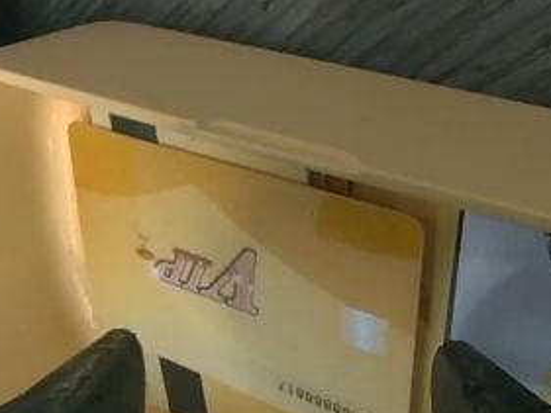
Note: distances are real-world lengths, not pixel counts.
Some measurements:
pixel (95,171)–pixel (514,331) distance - 9.2 centimetres
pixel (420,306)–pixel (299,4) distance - 5.8 centimetres
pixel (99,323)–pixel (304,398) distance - 5.8 centimetres
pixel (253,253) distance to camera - 16.3 centimetres
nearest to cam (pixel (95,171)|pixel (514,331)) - pixel (514,331)
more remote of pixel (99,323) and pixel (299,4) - pixel (99,323)
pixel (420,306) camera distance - 14.9 centimetres
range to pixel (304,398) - 17.3 centimetres
